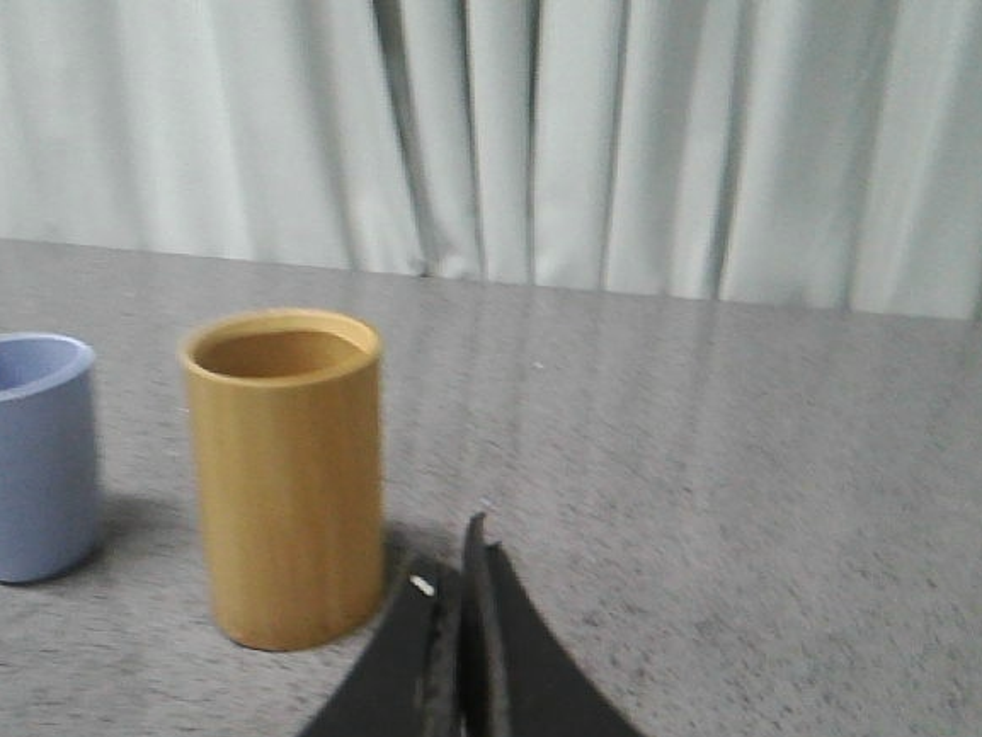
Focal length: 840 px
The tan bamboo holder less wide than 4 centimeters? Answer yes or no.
No.
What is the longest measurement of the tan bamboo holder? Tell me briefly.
My estimate is 14.9 centimeters.
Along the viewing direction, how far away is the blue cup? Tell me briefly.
The blue cup sits about 36.8 centimeters away.
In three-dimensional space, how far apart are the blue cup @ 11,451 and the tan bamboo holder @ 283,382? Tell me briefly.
Best guess: 14.3 centimeters.
